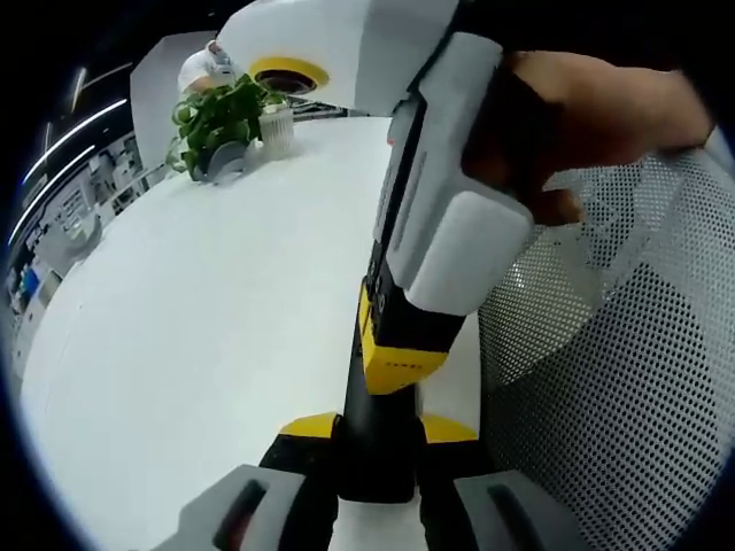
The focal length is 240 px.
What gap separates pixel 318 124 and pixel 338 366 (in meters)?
1.172

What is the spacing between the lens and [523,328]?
15.7cm

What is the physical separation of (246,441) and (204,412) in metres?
0.039

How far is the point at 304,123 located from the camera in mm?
1013

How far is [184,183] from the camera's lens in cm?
49.2

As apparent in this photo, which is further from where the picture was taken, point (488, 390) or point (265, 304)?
point (265, 304)

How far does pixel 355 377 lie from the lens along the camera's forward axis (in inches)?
5.04

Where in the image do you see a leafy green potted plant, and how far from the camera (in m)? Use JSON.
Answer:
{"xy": [224, 121], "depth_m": 0.378}

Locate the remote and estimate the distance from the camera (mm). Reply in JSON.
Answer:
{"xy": [370, 402], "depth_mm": 105}

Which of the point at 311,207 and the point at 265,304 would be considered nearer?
the point at 265,304

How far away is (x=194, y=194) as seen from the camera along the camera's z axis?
39.3cm

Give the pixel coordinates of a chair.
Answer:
(620, 378)

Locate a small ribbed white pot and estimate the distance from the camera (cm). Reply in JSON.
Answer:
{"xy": [276, 125], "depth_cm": 42.1}

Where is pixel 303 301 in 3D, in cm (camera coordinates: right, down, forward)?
(-5.9, 0.7, 18.4)

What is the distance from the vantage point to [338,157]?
0.459 m

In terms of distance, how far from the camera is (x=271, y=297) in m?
0.186

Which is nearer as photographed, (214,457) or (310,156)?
(214,457)

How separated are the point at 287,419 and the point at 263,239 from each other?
0.652 feet

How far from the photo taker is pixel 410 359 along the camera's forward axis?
79mm

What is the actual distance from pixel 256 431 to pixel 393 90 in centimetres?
18.0

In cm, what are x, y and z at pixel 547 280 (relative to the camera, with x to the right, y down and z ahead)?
(12.8, -0.9, 15.3)

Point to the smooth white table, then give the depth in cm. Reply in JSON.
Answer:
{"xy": [207, 310], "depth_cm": 17.5}
